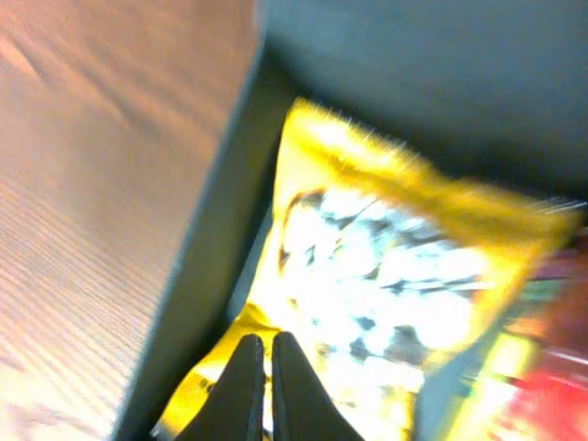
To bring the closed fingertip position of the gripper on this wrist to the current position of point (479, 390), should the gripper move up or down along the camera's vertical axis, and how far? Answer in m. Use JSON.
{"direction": "down", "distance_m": 0.028}

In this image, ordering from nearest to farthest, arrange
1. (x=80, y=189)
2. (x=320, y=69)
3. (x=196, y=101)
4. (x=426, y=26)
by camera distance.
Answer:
(x=426, y=26)
(x=320, y=69)
(x=196, y=101)
(x=80, y=189)

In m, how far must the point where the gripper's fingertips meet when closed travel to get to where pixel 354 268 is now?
0.07

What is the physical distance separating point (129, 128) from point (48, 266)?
0.346ft

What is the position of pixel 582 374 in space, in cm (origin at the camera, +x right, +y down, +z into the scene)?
(7.7, 4.1, 11.2)

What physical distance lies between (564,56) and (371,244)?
0.08 meters

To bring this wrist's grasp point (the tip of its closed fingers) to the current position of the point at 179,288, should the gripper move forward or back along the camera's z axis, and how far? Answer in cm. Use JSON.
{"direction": "forward", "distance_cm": 4.0}

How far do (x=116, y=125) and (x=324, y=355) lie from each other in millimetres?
169

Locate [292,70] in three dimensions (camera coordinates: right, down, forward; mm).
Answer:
(-1, -52, 137)

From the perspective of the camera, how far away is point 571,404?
11.2 cm

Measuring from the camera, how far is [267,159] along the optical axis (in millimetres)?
161

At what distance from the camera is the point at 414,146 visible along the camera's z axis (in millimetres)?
158

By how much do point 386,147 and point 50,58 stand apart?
0.21m

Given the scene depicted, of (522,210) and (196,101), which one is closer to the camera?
(522,210)

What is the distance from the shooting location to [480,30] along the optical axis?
0.348 feet

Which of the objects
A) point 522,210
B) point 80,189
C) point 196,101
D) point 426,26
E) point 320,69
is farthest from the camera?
point 80,189

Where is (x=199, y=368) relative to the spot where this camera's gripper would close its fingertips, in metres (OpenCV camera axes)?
(-0.034, 0.030, 0.077)

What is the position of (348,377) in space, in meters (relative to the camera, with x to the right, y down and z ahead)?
(0.022, 0.064, 0.164)

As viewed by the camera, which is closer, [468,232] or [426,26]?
[426,26]

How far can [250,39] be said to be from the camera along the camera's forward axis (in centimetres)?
19.9

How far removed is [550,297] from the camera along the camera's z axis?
139mm

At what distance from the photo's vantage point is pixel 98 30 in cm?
22.1

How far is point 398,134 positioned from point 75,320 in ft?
0.71

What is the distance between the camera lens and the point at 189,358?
175mm

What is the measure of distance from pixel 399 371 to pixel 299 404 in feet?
0.35

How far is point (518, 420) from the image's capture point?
0.12 m
